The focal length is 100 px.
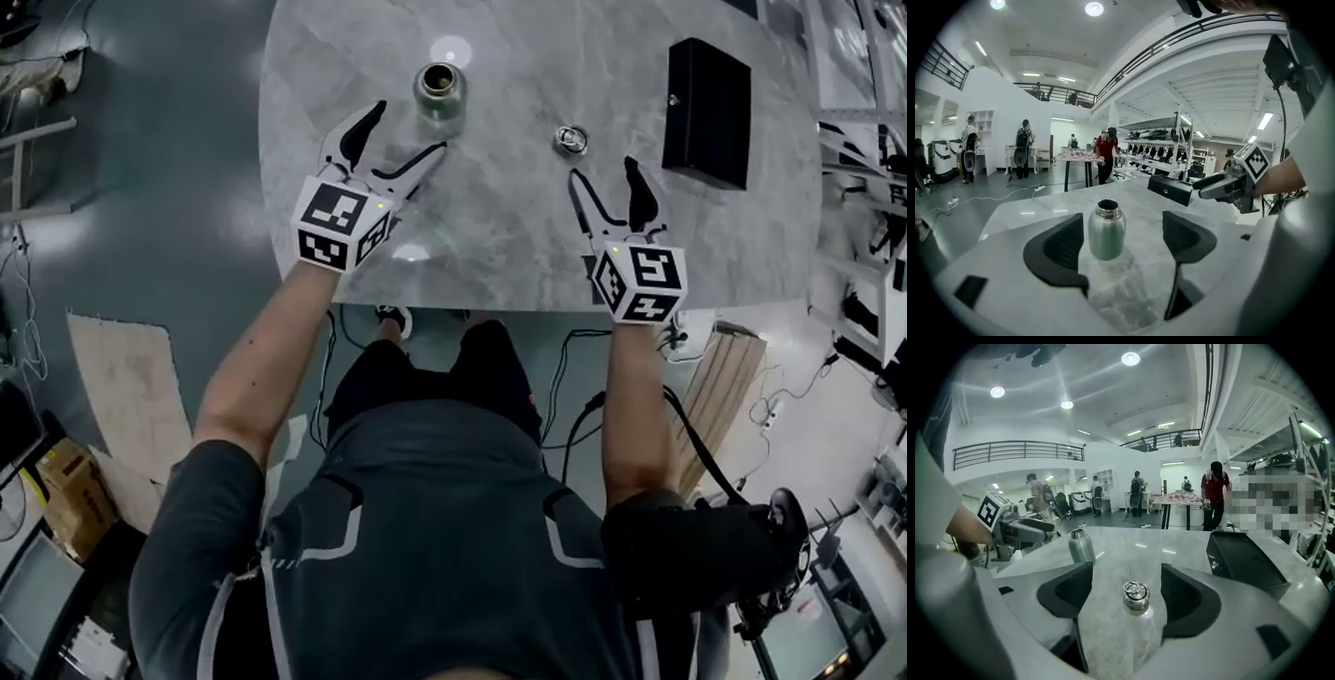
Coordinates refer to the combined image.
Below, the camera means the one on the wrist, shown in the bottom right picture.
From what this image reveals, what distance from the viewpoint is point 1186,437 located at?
12.842 feet

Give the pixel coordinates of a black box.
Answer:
(1243, 562)

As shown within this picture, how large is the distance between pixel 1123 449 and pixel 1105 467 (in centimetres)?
118.2

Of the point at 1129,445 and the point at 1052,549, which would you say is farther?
the point at 1129,445

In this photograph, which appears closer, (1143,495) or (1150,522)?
(1150,522)

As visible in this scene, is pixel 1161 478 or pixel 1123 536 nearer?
pixel 1123 536

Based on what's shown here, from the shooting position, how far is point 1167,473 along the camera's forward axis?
5.633m

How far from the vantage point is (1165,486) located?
4.927m

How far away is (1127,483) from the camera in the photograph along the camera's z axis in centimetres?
419.5

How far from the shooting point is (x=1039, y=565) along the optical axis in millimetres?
295

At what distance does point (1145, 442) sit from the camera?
501.5 cm

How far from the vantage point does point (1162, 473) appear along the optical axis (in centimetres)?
576.1

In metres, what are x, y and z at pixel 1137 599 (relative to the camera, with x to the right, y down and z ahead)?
(0.025, 0.166, 0.159)

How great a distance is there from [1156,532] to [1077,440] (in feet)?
24.389

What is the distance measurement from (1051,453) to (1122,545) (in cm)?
596.1

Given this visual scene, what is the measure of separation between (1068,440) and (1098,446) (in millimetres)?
2211

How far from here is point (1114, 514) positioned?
4146 mm

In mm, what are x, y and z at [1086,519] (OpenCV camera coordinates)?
(-1582, 137, 3921)

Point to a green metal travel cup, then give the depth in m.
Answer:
(1080, 545), 0.274 m
